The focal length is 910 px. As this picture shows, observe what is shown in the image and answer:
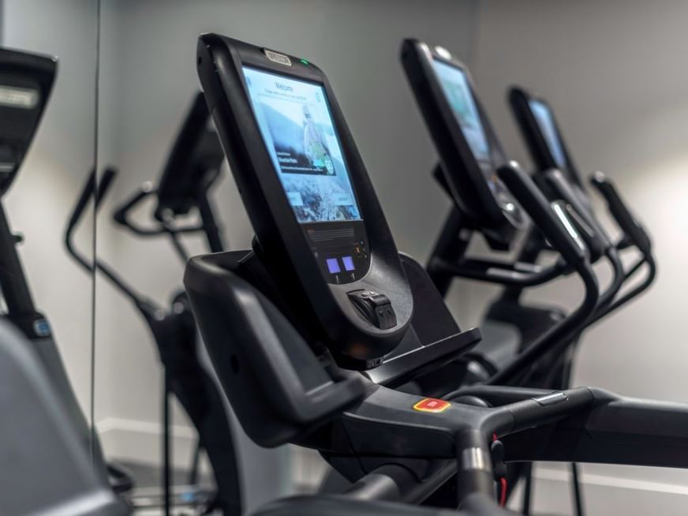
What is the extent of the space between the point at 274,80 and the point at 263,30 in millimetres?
1787

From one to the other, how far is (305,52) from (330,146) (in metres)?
1.69

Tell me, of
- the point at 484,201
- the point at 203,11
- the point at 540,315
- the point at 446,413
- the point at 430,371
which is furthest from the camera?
the point at 203,11

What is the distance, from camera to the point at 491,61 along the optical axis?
414 cm

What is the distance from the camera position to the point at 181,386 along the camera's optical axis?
2904 mm

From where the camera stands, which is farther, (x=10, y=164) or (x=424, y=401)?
(x=10, y=164)

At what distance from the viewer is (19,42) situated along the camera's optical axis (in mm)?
1513

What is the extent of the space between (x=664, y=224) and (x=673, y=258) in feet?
0.48

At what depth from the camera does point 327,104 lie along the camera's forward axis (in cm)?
139

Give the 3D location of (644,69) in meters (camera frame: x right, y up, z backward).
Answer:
(1.25, 0.78, -3.79)

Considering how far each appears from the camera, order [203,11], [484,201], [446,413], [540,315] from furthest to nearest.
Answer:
1. [203,11]
2. [540,315]
3. [484,201]
4. [446,413]

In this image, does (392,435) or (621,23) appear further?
(621,23)

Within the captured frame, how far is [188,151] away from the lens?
2809mm

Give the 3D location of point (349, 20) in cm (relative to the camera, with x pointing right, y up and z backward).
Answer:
(2, 87, -334)

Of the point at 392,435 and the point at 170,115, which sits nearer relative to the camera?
the point at 392,435

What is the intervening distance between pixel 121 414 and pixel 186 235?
0.84 metres

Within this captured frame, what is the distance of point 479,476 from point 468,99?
62.5 inches

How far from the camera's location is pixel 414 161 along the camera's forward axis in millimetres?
3785

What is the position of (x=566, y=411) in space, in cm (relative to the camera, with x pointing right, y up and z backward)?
(33, -23, -133)

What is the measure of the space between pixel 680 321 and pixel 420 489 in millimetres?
2873

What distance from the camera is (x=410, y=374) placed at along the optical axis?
4.54ft

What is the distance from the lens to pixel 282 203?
112 centimetres

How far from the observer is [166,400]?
2973 millimetres
